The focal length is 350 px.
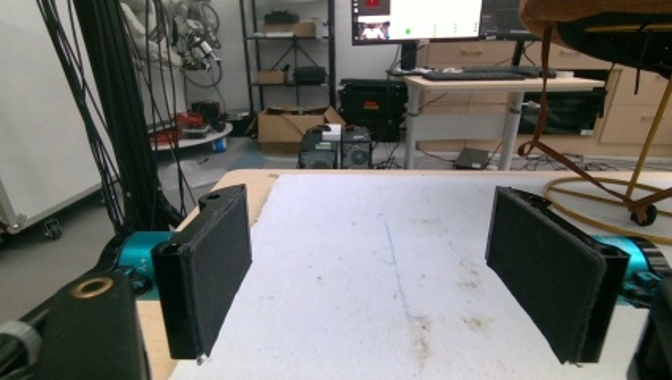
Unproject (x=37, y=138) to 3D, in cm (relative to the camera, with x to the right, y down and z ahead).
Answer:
(-128.9, -22.3, 147.1)

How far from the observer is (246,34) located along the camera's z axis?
297.8cm

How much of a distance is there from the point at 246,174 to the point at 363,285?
0.297 m

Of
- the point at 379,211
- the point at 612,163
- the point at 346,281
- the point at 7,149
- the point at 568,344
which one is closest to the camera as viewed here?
the point at 568,344

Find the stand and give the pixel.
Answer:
(626, 190)

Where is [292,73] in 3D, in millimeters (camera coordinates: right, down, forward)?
(-389, -1036, 3054)

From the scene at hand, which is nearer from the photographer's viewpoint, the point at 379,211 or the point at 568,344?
the point at 568,344

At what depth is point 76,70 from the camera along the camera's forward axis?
0.856 metres

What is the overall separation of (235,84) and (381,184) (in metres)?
3.011

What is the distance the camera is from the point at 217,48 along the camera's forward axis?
2840mm

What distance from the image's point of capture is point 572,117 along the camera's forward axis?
98.25 inches

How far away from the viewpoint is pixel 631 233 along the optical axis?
12.56 inches

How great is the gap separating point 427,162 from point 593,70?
1273mm

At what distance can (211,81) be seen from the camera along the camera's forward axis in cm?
308.2

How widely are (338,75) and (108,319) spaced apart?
3195 millimetres

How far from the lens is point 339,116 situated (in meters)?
2.802

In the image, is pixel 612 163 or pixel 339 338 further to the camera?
pixel 612 163

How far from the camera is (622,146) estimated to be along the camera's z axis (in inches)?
97.81
